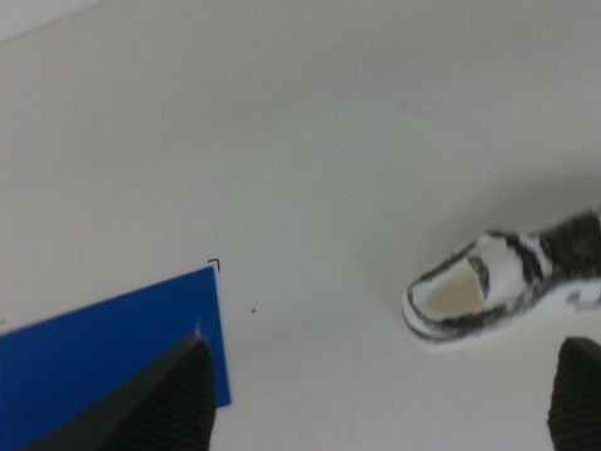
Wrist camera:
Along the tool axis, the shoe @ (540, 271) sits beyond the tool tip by 16.0 cm.
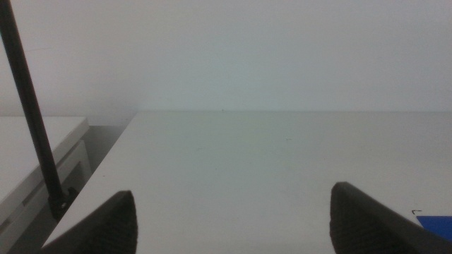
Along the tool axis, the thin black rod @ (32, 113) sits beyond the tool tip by 29.8 cm.
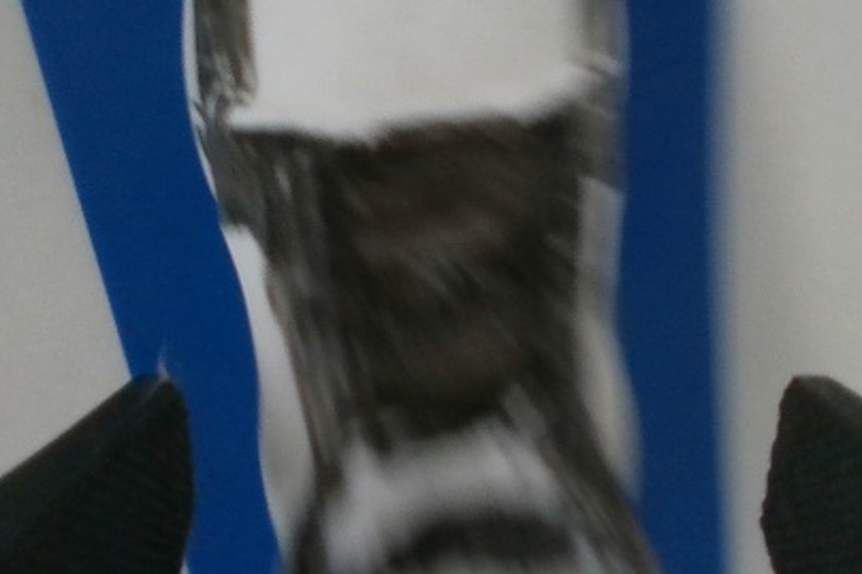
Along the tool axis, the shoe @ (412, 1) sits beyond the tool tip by 2.1 cm.
